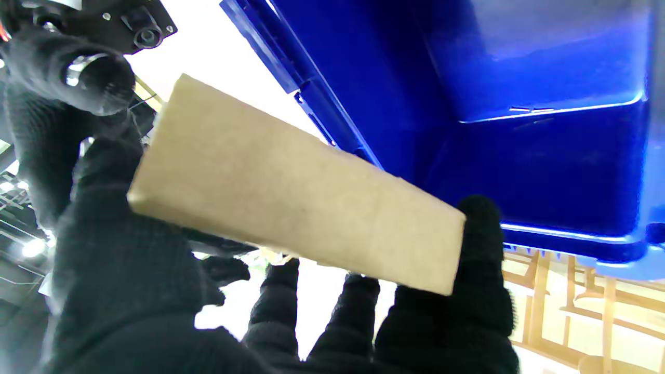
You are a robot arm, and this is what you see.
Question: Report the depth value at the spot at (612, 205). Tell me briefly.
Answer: Relative to the camera, the spot at (612, 205) sits at a depth of 19.1cm.

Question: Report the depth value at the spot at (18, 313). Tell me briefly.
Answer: Relative to the camera, the spot at (18, 313) sits at a depth of 323.6cm.

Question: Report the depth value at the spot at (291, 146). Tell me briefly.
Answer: Relative to the camera, the spot at (291, 146) sits at a depth of 8.0cm.

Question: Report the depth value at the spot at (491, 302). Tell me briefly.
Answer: Relative to the camera, the spot at (491, 302) sits at a depth of 10.0cm.

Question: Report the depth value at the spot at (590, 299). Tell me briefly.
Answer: Relative to the camera, the spot at (590, 299) sits at a depth of 48.6cm.

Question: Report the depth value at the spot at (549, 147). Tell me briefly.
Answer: Relative to the camera, the spot at (549, 147) sits at a depth of 24.7cm.

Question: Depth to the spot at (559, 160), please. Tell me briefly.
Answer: From the viewpoint of this photo, the spot at (559, 160) is 23.5cm away.

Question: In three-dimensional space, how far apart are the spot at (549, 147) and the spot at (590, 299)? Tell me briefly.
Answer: The segment joining the spot at (549, 147) and the spot at (590, 299) has a length of 41.8cm.

